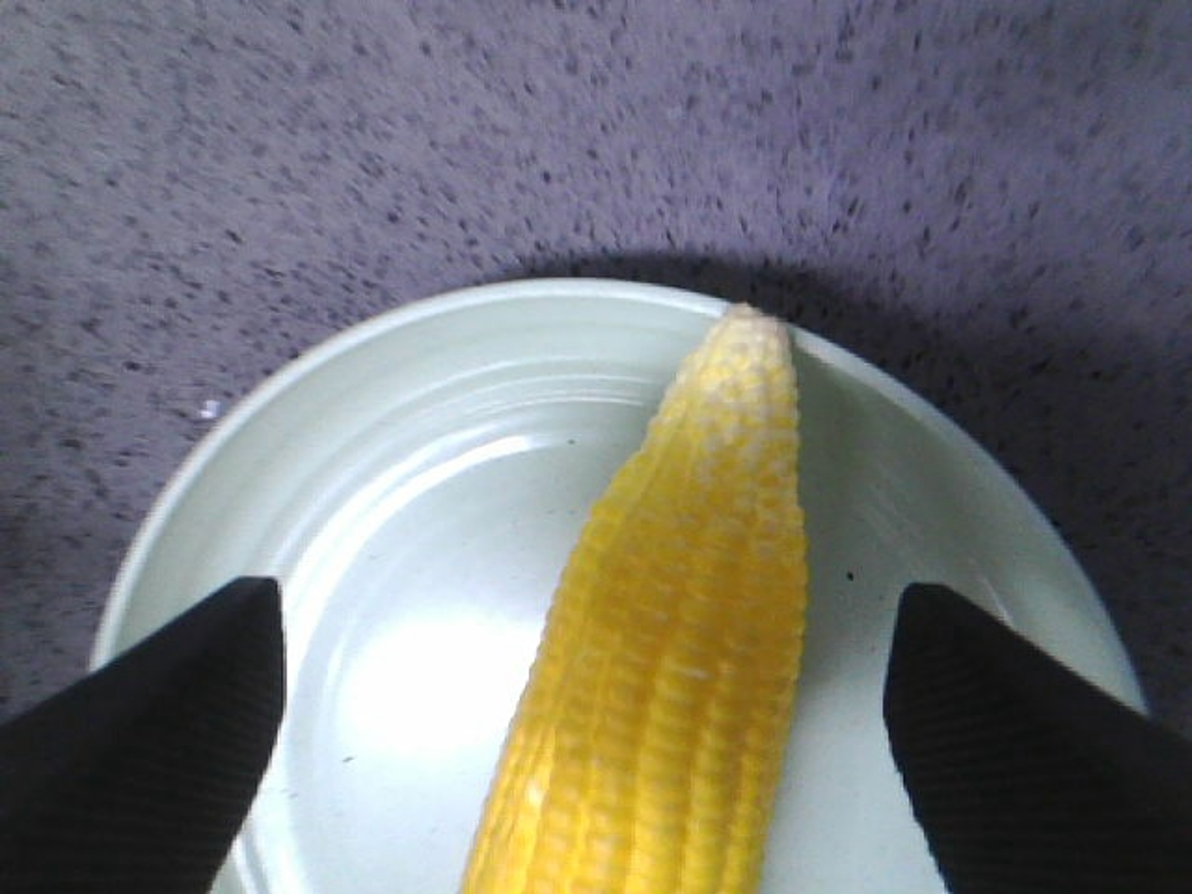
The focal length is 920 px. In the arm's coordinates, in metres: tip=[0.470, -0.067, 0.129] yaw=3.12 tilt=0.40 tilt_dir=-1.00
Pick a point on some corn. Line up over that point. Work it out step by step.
Corn: at (639, 768)
Going straight down, the gripper lands at: (633, 610)
Error right in the image ≈ 0.002 m
Error up in the image ≈ -0.022 m
Image right, in the arm's axes = (cos(yaw), sin(yaw)) = (cos(3.12), sin(3.12)) = (-1.000, 0.022)
Image up, in the arm's axes = (-sin(yaw), cos(yaw)) = (-0.022, -1.000)
Move = error right × image right + error up × image up = 0.002 × (-1.000, 0.022) + (-0.022) × (-0.022, -1.000) = (-0.002, 0.022) m
Target = tip + move = (0.470, -0.067) + (-0.002, 0.022) = (0.468, -0.045) m
Length of the move = √((-0.002)² + 0.022²) = 0.022 m
Lined up to begin with (within 0.02 m)? 0.022 ≥ 0.02, so no
